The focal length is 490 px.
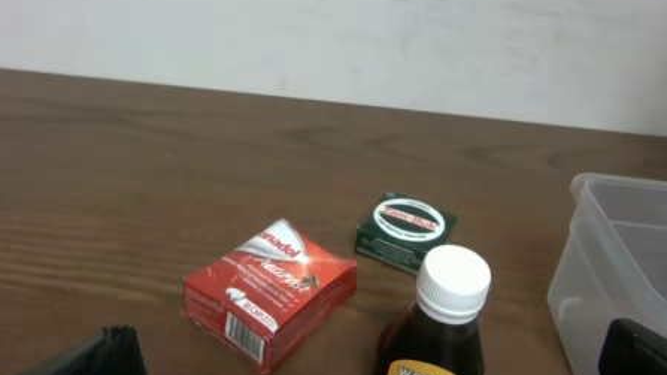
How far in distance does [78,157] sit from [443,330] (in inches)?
15.42

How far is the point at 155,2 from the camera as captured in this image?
56.2 cm

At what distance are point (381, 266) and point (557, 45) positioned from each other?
1.240 feet

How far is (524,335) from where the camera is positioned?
0.32 m

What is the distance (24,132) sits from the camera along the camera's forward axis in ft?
1.62

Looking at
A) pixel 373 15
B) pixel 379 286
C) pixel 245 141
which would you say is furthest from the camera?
pixel 373 15

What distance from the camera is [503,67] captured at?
57.9 cm

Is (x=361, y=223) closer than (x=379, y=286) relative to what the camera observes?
No

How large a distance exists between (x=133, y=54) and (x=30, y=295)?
36.4 centimetres

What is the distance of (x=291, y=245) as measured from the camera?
324 mm

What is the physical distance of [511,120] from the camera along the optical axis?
621 mm

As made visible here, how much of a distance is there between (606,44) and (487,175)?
23.6 cm

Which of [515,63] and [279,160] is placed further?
[515,63]

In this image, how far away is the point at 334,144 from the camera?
530 mm

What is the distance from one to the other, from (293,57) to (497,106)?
0.870 feet

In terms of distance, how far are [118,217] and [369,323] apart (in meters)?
0.22

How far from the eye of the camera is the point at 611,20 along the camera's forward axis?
540 millimetres

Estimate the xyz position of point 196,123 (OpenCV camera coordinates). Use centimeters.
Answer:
(-15.0, -7.1, 54.2)

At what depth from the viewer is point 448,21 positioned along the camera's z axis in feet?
1.81

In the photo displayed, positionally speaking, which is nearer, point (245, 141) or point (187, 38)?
point (245, 141)

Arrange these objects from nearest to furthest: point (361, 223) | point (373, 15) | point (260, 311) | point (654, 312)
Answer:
point (654, 312) < point (260, 311) < point (361, 223) < point (373, 15)

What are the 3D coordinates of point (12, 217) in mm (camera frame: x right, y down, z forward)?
(-245, 23, 383)

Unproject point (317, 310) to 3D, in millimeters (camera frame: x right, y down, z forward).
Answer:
(-10, 75, 303)
